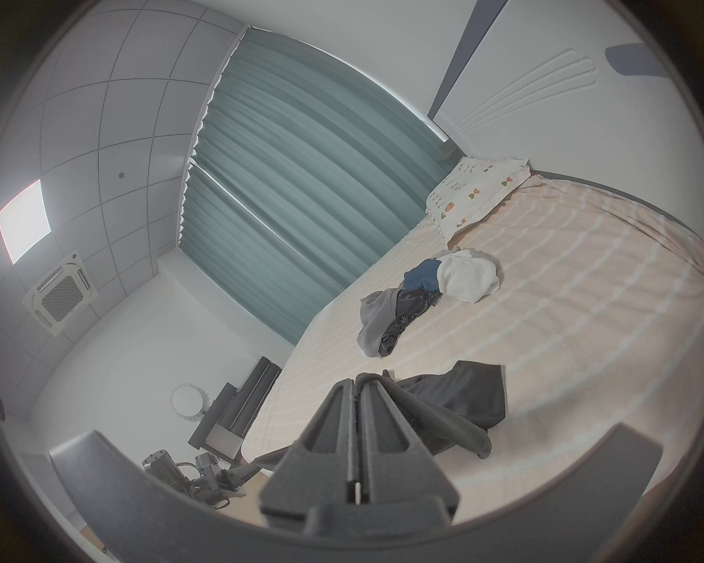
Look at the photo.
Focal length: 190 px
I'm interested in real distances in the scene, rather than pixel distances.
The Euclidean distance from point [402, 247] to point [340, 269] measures 0.94 m.
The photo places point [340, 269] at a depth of 2.03 m.
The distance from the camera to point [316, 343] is 1.26 m.
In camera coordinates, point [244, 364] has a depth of 2.66 m.
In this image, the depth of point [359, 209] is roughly 1.63 m.
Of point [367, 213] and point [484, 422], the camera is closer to point [484, 422].
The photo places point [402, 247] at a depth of 1.21 m.
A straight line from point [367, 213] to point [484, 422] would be 1.65 m long.
